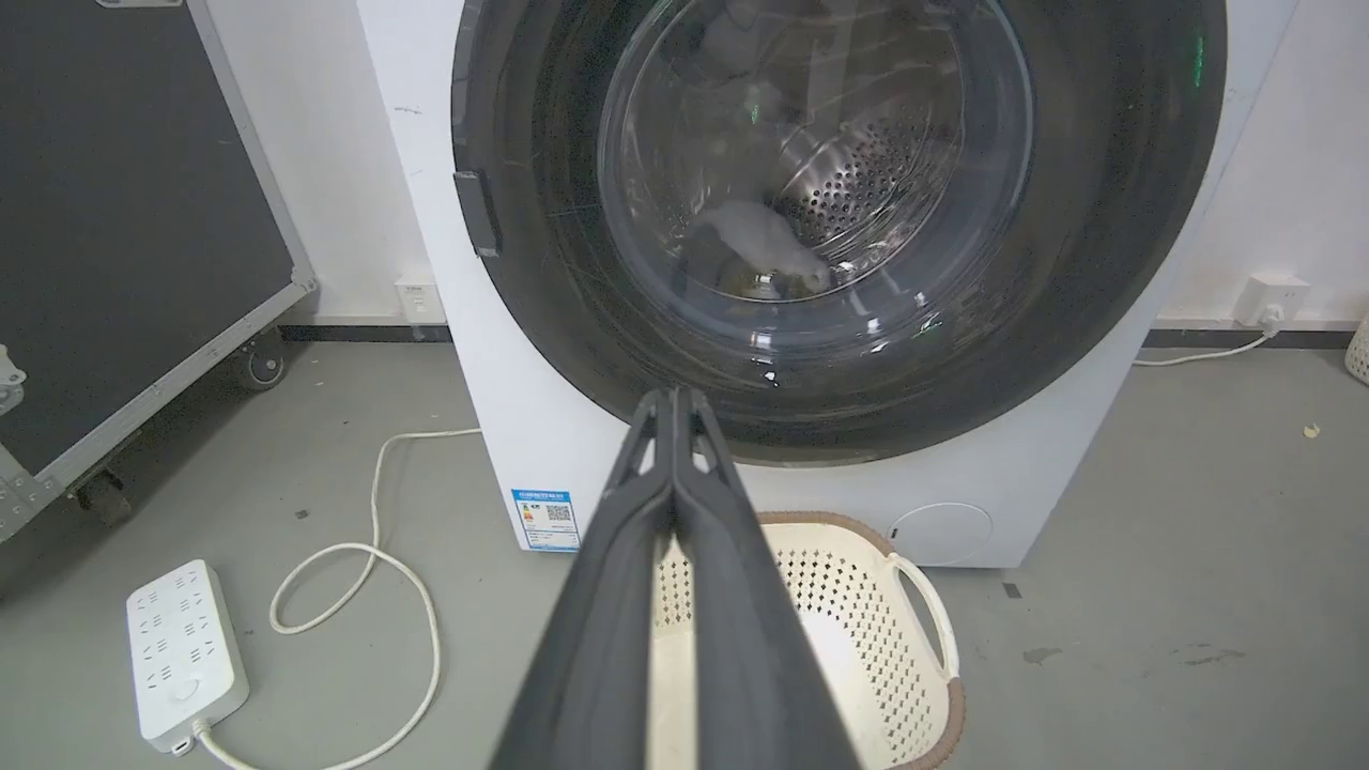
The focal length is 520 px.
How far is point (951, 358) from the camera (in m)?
0.407
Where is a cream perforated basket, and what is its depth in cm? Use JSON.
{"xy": [895, 688], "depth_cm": 48.1}
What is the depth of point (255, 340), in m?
1.006
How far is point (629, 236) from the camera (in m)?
0.424
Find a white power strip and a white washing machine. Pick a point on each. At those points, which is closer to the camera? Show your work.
White power strip: at (187, 664), depth ≈ 55.2 cm
White washing machine: at (829, 210), depth ≈ 42.1 cm
Compare the depths: 42.1 < 55.2
Closer: white washing machine
